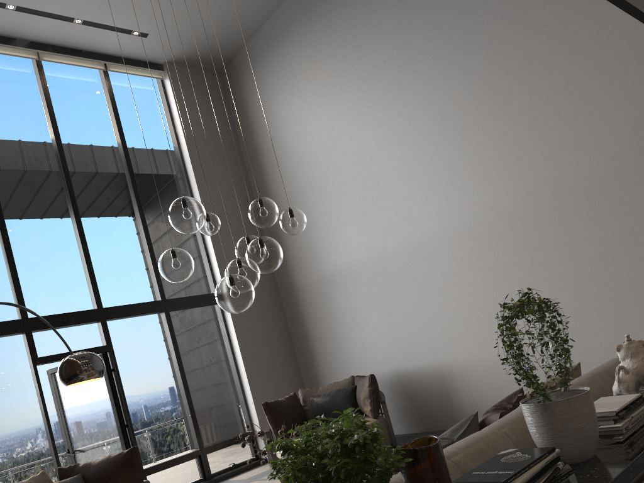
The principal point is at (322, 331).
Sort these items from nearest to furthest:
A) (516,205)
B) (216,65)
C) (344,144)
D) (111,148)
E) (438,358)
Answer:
(516,205) < (438,358) < (344,144) < (111,148) < (216,65)

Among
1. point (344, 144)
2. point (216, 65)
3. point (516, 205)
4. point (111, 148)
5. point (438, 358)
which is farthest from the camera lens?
point (216, 65)

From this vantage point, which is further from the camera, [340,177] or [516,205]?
[340,177]

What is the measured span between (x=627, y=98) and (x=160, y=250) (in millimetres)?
5721

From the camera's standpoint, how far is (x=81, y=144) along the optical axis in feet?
23.6

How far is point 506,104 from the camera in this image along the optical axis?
5.39 m

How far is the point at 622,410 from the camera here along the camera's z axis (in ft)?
6.09

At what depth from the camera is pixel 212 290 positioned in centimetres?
798

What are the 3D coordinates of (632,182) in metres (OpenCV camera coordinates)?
(2.66, -1.27, 4.71)

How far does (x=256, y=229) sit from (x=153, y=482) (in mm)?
3935

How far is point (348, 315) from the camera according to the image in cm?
745

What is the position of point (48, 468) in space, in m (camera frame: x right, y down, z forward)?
(-3.06, 1.53, 6.16)

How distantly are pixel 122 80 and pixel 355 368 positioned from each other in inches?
205

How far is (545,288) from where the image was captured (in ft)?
17.7

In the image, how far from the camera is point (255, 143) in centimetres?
830

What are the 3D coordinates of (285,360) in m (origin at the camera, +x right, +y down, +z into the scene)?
(-0.55, 0.43, 8.26)

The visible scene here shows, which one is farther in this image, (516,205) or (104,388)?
(104,388)

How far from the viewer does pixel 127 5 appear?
6676mm

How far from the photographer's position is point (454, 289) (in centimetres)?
617

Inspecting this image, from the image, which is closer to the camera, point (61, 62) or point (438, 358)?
point (438, 358)

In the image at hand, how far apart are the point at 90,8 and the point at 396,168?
4124 mm

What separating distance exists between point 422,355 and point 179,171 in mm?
4466

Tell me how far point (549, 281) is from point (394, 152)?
238 centimetres
